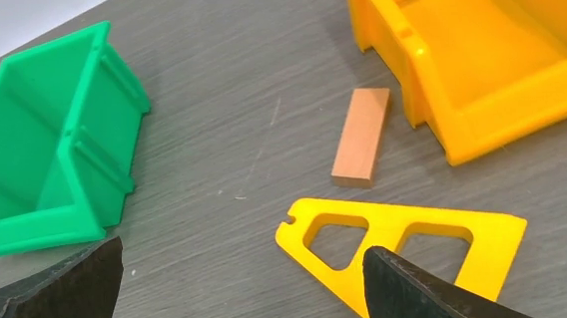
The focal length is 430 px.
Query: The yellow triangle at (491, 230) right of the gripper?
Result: Yep
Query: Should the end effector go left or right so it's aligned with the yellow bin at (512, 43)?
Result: right
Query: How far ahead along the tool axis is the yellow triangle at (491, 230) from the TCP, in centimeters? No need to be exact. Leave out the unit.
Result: 5
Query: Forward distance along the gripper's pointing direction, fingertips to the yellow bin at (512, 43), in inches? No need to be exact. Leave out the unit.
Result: 7
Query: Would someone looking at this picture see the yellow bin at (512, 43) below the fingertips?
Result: Nope
